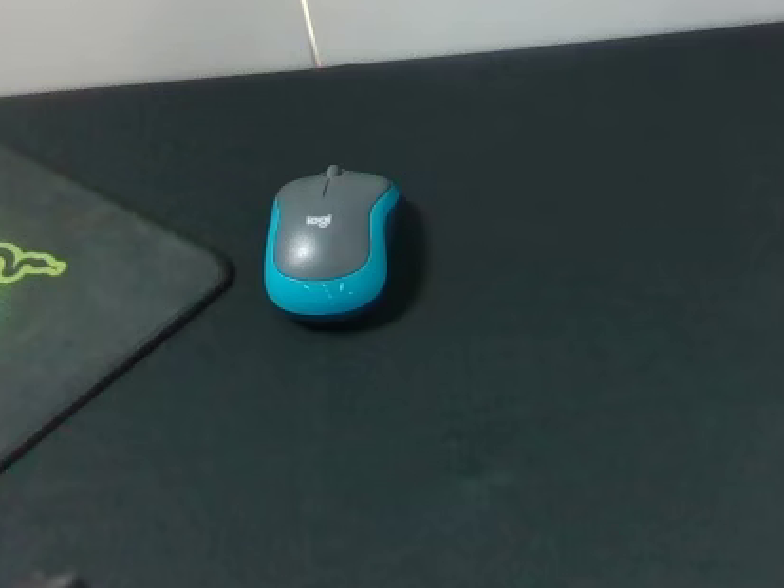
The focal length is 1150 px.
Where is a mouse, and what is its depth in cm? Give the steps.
Position in the image: (331, 219)
Endpoints: (268, 234), (388, 252)
Size in the image = sqrt((388 - 268)^2 + (252 - 234)^2) = 121 px
True size: about 5.5 cm
Distance = focal length * true size / size in the image = 1150 * 5.5 / 121 = 52.3 cm
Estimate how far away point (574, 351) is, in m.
0.486
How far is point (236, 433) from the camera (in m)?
0.470
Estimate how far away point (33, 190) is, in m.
0.588
